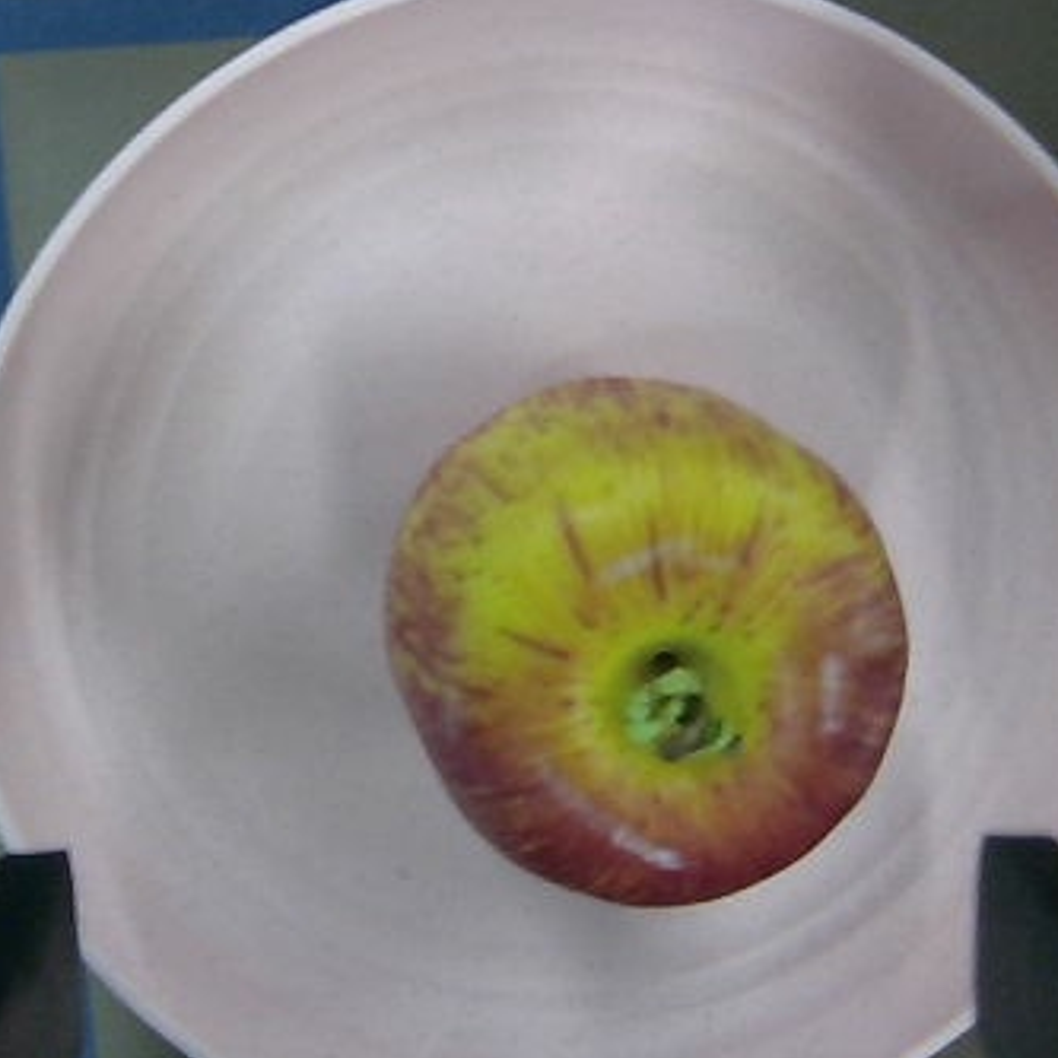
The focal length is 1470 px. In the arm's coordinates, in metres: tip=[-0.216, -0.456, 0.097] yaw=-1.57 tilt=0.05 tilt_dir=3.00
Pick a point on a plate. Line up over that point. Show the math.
Plate: at (500, 179)
Going straight down, the gripper lands at: (498, 771)
Offset right in the image ≈ 0.004 m
Offset up in the image ≈ 0.072 m
Image right, in the arm's axes = (cos(yaw), sin(yaw)) = (cos(-1.57), sin(-1.57)) = (0.001, -1.000)
Image up, in the arm's axes = (-sin(yaw), cos(yaw)) = (1.000, 0.001)
Move = offset right × image right + offset up × image up = 0.004 × (0.001, -1.000) + 0.072 × (1.000, 0.001) = (0.072, -0.004) m
New position = tip + move = (-0.216, -0.456) + (0.072, -0.004) = (-0.144, -0.460) m
Length of the move = √(0.072² + (-0.004)²) = 0.072 m
Lined up before moving (within 0.02 m)? 0.072 ≥ 0.02, so no
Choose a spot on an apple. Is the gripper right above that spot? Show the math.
Apple: at (649, 624)
Going straight down, the gripper lands at: (498, 771)
Offset right in the image ≈ 0.019 m
Offset up in the image ≈ 0.018 m
Image right, in the arm's axes = (cos(yaw), sin(yaw)) = (cos(-1.57), sin(-1.57)) = (0.001, -1.000)
Image up, in the arm's axes = (-sin(yaw), cos(yaw)) = (1.000, 0.001)
Move = offset right × image right + offset up × image up = 0.019 × (0.001, -1.000) + 0.018 × (1.000, 0.001) = (0.018, -0.019) m
New position = tip + move = (-0.216, -0.456) + (0.018, -0.019) = (-0.198, -0.475) m
Length of the move = √(0.018² + (-0.019)²) = 0.026 m
Lined up (within 0.02 m)? 0.026 ≥ 0.02, so no
